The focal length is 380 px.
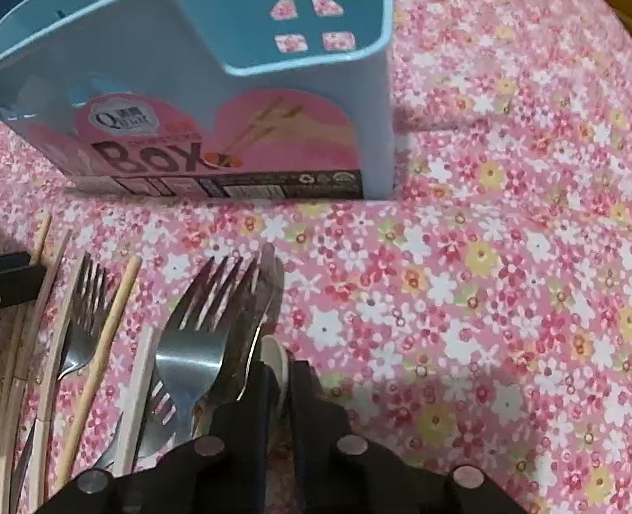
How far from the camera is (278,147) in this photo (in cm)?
13.3

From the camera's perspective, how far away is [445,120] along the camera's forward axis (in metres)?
0.174

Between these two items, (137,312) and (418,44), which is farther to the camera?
(418,44)

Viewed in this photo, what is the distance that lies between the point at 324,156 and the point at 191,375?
9.1 cm

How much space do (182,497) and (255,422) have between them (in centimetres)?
3.0

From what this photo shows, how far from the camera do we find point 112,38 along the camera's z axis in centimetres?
8.3

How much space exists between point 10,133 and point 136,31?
293 mm

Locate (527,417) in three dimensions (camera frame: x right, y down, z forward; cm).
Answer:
(7.4, 5.3, 10.7)

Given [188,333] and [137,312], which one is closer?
[188,333]

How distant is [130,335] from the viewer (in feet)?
0.485

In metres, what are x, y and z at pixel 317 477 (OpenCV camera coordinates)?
(0.001, 0.044, 0.067)

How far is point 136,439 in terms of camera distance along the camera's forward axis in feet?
0.412

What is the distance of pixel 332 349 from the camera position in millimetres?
130

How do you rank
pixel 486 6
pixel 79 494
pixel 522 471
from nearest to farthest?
pixel 79 494 < pixel 522 471 < pixel 486 6

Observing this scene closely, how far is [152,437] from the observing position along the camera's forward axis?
0.417 feet

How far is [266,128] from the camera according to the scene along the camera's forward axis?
4.87 inches

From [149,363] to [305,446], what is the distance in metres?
0.089

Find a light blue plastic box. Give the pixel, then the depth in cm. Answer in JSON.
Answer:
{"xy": [213, 52], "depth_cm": 9.2}

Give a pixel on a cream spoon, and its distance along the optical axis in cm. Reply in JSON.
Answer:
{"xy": [278, 358], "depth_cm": 11.9}
